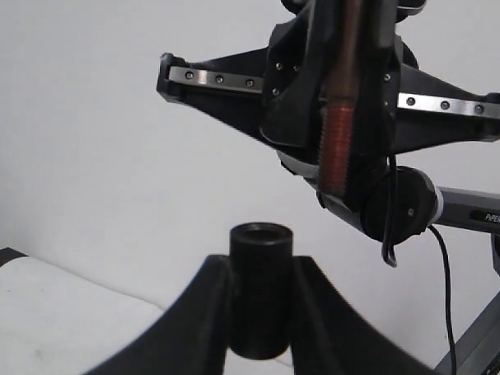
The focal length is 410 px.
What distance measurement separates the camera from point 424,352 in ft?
2.394

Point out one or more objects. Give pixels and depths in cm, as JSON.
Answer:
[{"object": "bolt", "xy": [336, 139], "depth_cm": 12.4}, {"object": "upright sleeve", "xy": [261, 296], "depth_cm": 10.5}]

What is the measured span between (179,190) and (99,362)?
0.952 feet

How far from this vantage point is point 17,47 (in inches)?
27.70

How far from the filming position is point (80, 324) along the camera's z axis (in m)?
0.673

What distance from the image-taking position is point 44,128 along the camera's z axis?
28.98 inches

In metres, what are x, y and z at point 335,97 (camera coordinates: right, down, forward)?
(0.026, -0.028, 0.123)

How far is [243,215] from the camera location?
28.40 inches

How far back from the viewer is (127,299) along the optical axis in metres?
0.782

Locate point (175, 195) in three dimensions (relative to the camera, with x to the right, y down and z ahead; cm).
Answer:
(-13.3, 1.5, 73.1)

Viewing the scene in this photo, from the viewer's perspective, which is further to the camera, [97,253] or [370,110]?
[97,253]

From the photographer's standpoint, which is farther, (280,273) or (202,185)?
(202,185)

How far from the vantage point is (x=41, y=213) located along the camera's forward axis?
78.1cm

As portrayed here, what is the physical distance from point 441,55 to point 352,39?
1.785 feet

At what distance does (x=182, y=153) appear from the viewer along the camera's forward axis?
707 millimetres

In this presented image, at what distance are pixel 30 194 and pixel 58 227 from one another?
0.081 meters

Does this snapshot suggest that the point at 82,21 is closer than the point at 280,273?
No

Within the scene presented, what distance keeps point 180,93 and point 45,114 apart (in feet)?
2.074
